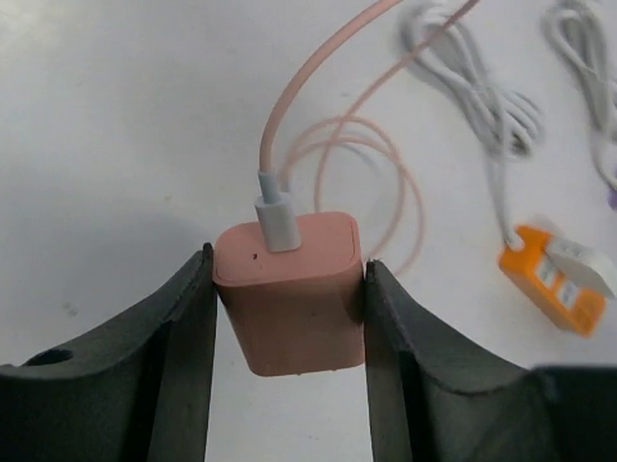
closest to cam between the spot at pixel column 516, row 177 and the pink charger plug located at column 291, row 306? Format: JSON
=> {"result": "pink charger plug located at column 291, row 306"}
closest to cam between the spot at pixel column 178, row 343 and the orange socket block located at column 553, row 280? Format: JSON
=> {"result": "spot at pixel column 178, row 343"}
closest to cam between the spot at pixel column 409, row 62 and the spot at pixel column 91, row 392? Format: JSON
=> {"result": "spot at pixel column 91, row 392"}
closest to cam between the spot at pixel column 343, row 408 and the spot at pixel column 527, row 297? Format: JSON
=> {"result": "spot at pixel column 343, row 408"}
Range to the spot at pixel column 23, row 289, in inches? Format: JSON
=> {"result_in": 10.9}
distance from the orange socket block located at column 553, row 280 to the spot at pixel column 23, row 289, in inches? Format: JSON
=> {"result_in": 17.3}
